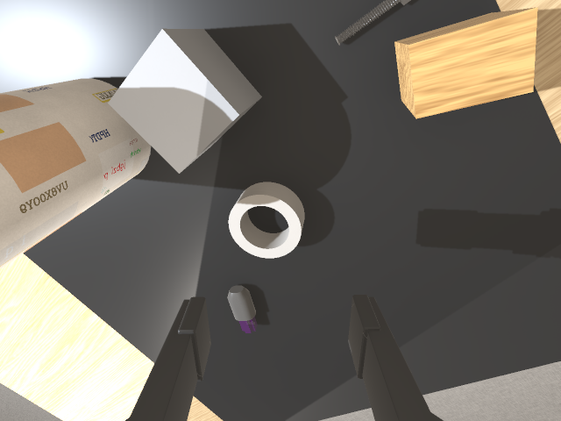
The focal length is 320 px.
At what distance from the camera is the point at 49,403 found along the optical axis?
0.419 metres

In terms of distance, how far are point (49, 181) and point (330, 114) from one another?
0.140 meters

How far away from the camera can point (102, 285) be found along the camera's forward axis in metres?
0.289

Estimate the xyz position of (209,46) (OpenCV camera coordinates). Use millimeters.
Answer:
(-36, -84, 165)

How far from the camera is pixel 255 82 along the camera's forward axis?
0.182 m

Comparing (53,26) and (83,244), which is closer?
(53,26)

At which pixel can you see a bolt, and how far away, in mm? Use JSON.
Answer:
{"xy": [368, 18], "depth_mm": 154}

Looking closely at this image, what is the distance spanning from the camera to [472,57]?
123 mm

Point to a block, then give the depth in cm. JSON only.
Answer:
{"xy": [468, 62], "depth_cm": 12.4}

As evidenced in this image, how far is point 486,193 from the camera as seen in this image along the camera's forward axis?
0.189m

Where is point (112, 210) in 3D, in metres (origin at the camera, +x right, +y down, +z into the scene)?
(-0.127, 0.000, 0.245)

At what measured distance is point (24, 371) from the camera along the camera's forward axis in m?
0.390

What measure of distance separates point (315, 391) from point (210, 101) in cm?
28.2

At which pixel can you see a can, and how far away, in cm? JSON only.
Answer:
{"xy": [60, 158], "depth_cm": 14.1}

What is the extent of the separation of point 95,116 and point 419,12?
168mm

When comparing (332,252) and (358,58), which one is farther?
(332,252)

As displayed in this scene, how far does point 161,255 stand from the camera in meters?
0.259

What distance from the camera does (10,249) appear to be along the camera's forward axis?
125 millimetres

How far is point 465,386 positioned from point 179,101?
1.597m

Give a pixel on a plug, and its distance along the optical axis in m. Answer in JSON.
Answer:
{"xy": [243, 308], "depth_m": 0.252}

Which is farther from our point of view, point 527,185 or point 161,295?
point 161,295

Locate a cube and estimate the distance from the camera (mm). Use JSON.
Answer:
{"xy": [183, 95], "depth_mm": 146}
